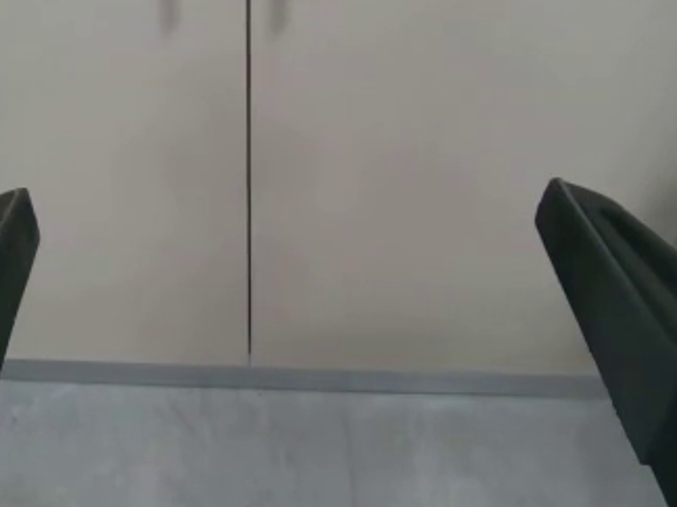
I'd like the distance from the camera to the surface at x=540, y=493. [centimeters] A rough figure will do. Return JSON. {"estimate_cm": 80}
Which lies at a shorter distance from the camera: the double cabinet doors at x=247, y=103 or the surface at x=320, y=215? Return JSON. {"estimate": "double cabinet doors at x=247, y=103"}
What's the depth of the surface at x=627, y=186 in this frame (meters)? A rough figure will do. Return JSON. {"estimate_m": 0.62}
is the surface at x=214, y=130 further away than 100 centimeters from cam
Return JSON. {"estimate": false}
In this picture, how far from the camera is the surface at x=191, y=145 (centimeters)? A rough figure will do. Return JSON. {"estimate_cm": 56}
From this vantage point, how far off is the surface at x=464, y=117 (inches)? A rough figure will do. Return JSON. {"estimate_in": 22}
